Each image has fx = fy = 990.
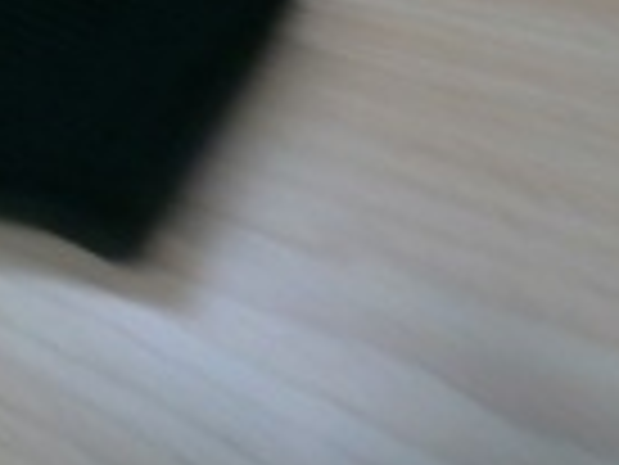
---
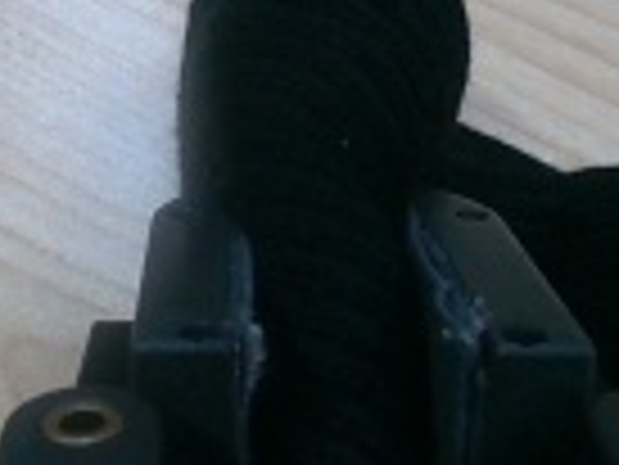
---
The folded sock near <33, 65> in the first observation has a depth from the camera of 7.9 inches.
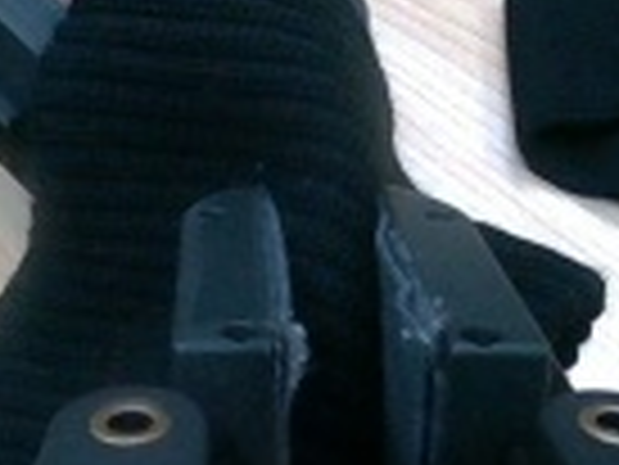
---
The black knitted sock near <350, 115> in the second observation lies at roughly 3.8 inches from the camera.
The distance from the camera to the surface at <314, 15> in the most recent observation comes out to 4.4 inches.
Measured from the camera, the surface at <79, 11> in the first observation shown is 8.2 inches away.
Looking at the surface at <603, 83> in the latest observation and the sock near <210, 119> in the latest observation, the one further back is the surface at <603, 83> in the latest observation.
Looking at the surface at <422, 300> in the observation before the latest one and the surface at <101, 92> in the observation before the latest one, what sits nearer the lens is the surface at <422, 300> in the observation before the latest one.
